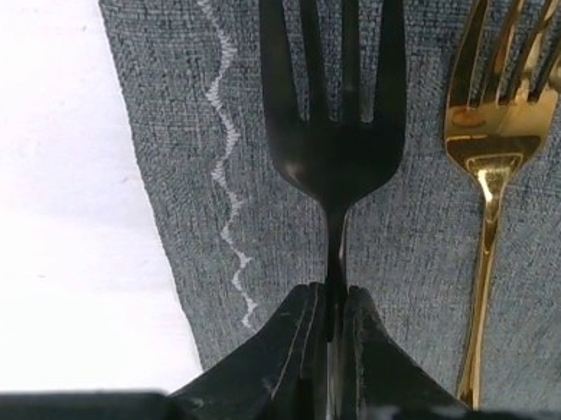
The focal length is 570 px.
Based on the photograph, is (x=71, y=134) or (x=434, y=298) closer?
(x=71, y=134)

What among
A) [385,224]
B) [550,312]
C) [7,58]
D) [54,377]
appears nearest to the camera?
[7,58]

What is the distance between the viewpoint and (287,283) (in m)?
0.169

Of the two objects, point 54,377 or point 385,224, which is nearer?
point 385,224

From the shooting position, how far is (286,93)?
0.349 feet

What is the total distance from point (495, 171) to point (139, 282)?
0.353ft

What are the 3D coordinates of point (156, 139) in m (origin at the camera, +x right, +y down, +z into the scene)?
(-0.027, -0.016, 0.132)

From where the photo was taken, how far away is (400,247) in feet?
0.506

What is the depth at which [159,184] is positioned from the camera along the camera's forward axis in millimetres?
142

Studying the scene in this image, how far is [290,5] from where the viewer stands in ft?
0.334

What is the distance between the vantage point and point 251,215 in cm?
14.9

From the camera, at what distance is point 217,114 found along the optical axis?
127 millimetres

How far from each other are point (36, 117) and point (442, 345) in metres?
0.141

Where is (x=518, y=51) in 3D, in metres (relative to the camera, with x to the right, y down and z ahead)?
(0.047, -0.031, 0.107)

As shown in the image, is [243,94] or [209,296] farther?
[209,296]

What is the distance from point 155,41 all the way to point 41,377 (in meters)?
0.159

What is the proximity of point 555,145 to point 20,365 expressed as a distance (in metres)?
0.197

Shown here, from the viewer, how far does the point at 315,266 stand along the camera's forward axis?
0.534ft

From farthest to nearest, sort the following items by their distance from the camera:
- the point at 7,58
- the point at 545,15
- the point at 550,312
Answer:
1. the point at 550,312
2. the point at 7,58
3. the point at 545,15

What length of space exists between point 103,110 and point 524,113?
9.1 cm

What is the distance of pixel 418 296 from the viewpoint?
17.1 cm

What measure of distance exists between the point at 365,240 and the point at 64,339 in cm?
11.4

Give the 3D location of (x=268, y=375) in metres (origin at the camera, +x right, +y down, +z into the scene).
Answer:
(-0.002, 0.025, 0.085)
